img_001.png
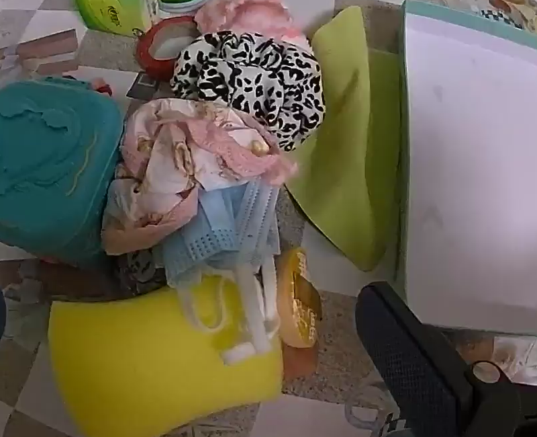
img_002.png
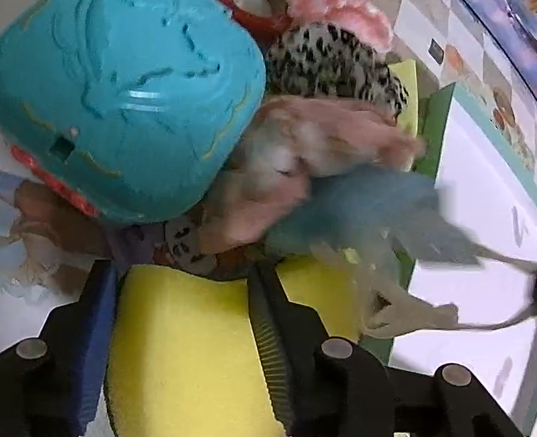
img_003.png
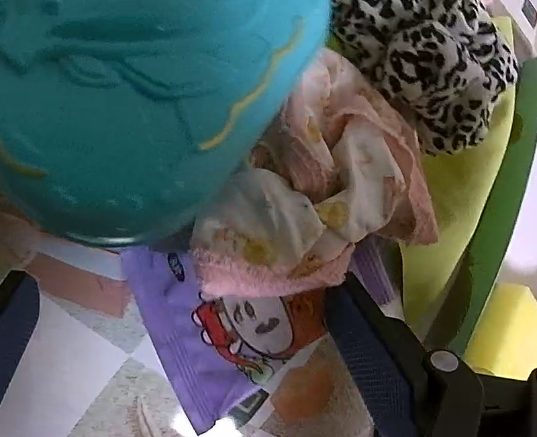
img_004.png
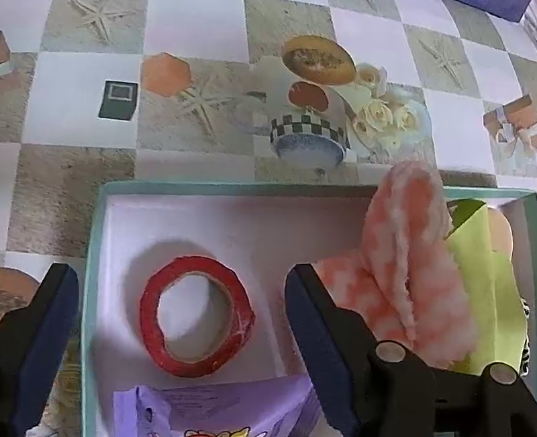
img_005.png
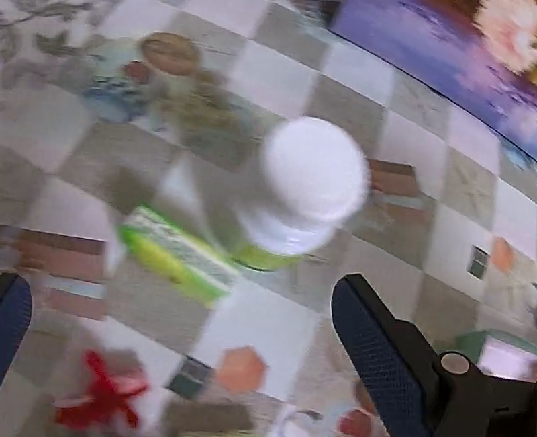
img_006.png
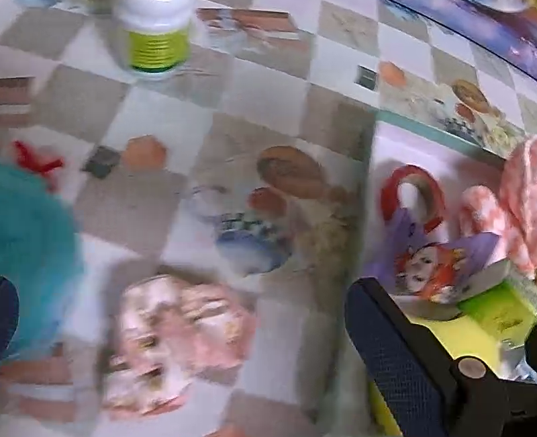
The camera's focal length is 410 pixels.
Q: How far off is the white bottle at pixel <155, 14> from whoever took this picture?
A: approx. 22.9 cm
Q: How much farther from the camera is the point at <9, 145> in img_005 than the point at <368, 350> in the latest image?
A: 13.1 cm
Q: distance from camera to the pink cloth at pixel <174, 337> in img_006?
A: approx. 20.3 cm
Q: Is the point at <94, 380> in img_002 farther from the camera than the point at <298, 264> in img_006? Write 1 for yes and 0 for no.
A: 0
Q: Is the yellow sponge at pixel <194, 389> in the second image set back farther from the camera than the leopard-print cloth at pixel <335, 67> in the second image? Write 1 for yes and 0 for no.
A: 0
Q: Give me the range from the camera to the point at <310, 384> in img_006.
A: approx. 24.3 cm
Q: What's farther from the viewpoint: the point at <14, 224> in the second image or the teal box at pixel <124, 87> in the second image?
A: the point at <14, 224> in the second image
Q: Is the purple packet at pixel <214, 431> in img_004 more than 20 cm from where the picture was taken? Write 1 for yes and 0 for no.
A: 0
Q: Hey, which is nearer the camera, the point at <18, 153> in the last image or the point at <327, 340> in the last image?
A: the point at <18, 153> in the last image
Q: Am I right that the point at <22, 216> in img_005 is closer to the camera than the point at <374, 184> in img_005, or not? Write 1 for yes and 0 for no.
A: 1
